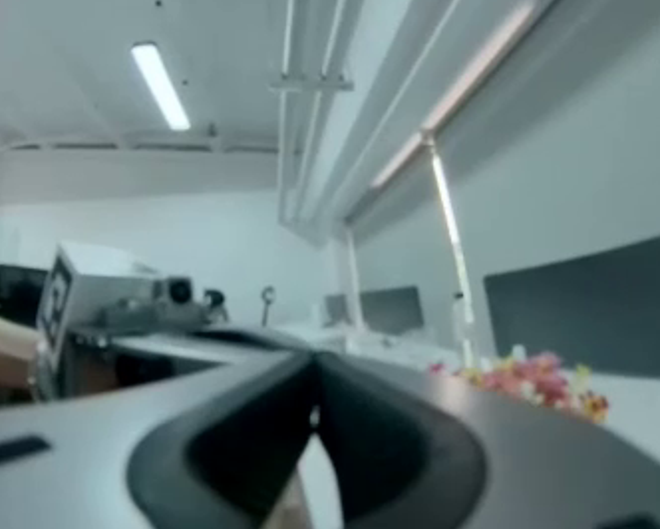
Prompt: At what distance from the camera does the spot at column 340, row 24 appear?
Response: Somewhere near 94.0 cm.

Prompt: What's the camera depth reading for the spot at column 488, row 205?
Response: Roughly 115.1 cm from the viewpoint.

Prompt: Give the depth of the spot at column 505, row 46 relative to the camera.
Response: Maybe 80.1 cm.

Prompt: Checking: how far is the spot at column 531, row 36 from my camera right now?
Response: About 71.0 cm from the camera.

Prompt: More than 820 cm between the camera and the spot at column 199, row 114?
Response: No

Prompt: Give me the range from the camera to the spot at column 450, row 170.
Response: The camera is 136.9 cm from the spot at column 450, row 170.

Prompt: Tell me the distance between the camera and the spot at column 480, row 112.
Response: It's about 107.0 cm away.

